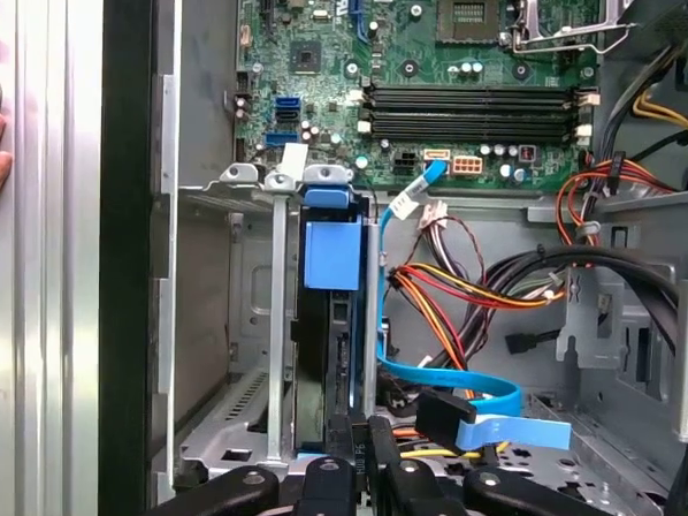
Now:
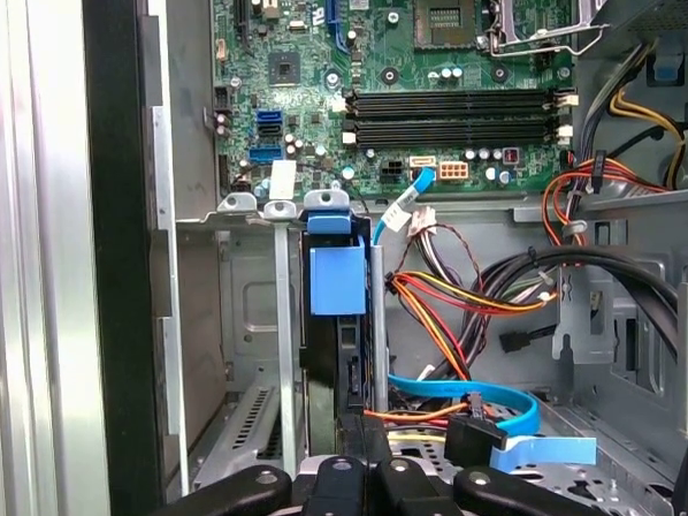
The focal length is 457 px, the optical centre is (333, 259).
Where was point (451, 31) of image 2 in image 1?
[474, 26]
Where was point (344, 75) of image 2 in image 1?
[364, 66]
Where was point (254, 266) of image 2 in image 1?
[264, 250]
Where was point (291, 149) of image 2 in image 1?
[307, 135]
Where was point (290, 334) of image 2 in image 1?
[283, 306]
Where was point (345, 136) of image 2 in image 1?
[360, 125]
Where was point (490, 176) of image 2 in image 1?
[505, 173]
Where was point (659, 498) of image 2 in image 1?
[651, 503]
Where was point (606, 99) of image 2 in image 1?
[630, 100]
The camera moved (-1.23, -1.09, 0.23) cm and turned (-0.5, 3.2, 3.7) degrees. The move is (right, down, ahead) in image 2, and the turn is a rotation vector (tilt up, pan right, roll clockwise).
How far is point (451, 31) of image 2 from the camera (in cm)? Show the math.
Match in image 1: (474, 26)
Lens distortion: small
Corrected for the turn = (474, 26) rotated by (0.5, -3.2, -3.7) degrees = (432, 17)
Shift in x = 432 - 451 = -19 px
Pixels from centre = 432 - 333 = 99 px
Depth = (focal length * move right - pixels from centre * move ahead) / shift = (457 * (-1.23) - 99 * 0.23) / (-19) = (-562.11 - 22.77) / (-19) = -584.88 / (-19) = 30.8 cm
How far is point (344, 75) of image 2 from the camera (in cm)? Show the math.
Match in image 1: (364, 66)
Lens distortion: small
Corrected for the turn = (364, 66) rotated by (0.5, -3.2, -3.7) degrees = (326, 61)
Shift in x = 326 - 344 = -18 px
Pixels from centre = 326 - 333 = -7 px
Depth = (focal length * move right - pixels from centre * move ahead) / shift = (457 * (-1.23) - (-7) * 0.23) / (-18) = (-562.11 - (-1.61)) / (-18) = -560.5 / (-18) = 31.1 cm
